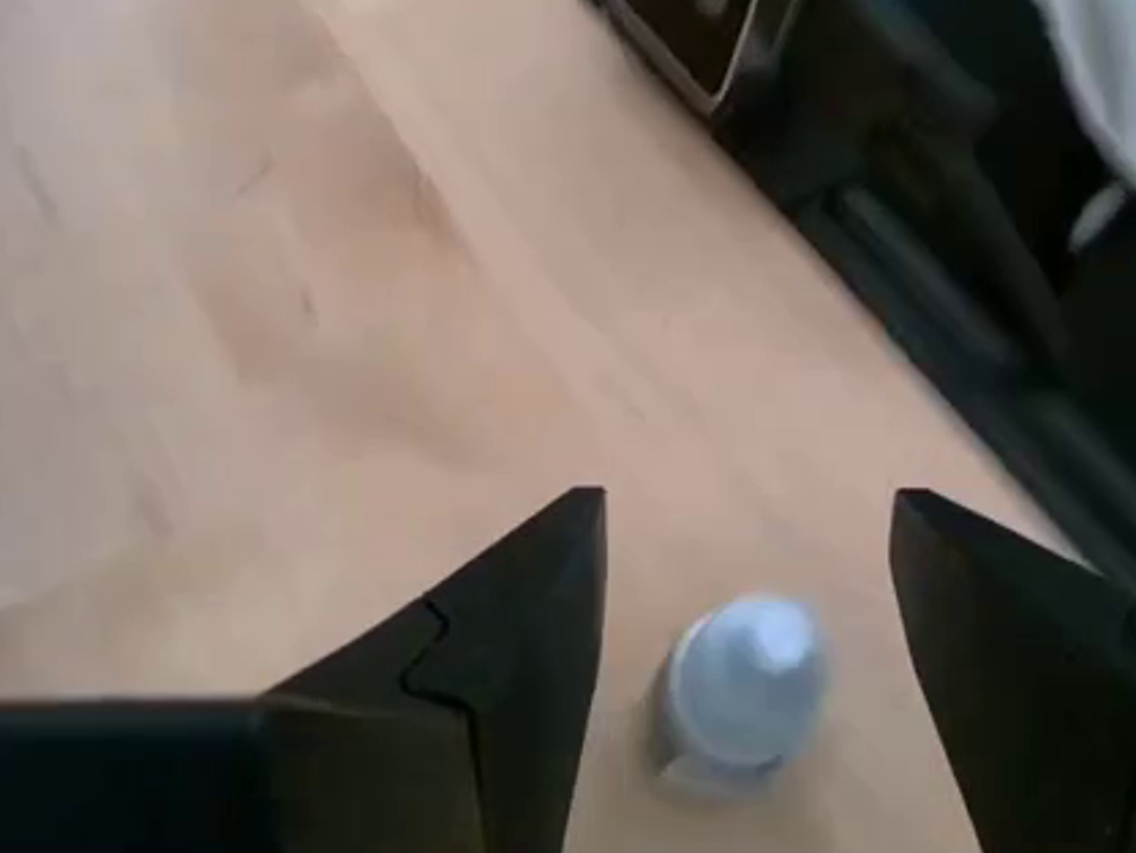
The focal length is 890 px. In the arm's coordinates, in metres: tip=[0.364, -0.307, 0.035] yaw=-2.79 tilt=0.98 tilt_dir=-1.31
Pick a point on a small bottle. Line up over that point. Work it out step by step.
Small bottle: pixel (742, 671)
Where the gripper would land: (711, 632)
Error right in the picture ≈ -0.004 m
Error up in the picture ≈ -0.019 m
Picture right, in the arm's axes = (cos(yaw), sin(yaw)) = (cos(-2.79), sin(-2.79)) = (-0.939, -0.344)
Picture up, in the arm's axes = (-sin(yaw), cos(yaw)) = (0.344, -0.939)
Move = error right · picture right + error up · picture up = -0.004 · (-0.939, -0.344) + (-0.019) · (0.344, -0.939) = (-0.003, 0.019) m
New position = tip + move = (0.364, -0.307) + (-0.003, 0.019) = (0.361, -0.288) m
Distance to move = √((-0.003)² + 0.019²) = 0.019 m
Lined up already (within 0.02 m)? 0.019 < 0.02, so yes
